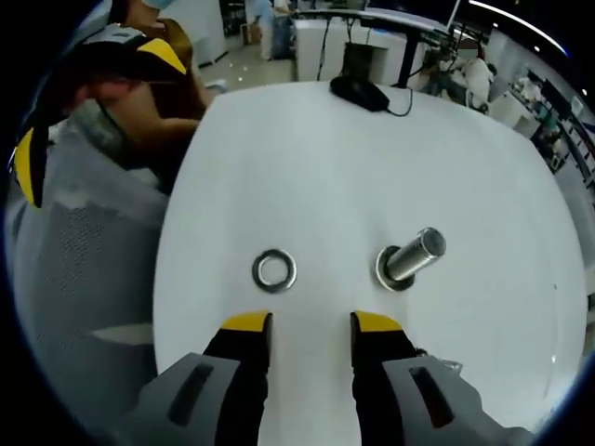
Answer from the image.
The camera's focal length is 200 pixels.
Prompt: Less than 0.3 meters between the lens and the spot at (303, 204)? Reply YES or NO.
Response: YES

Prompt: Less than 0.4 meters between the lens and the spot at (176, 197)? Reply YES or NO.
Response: YES

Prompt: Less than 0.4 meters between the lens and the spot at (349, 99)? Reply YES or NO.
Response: YES

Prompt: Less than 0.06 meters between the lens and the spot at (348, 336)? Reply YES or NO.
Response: NO

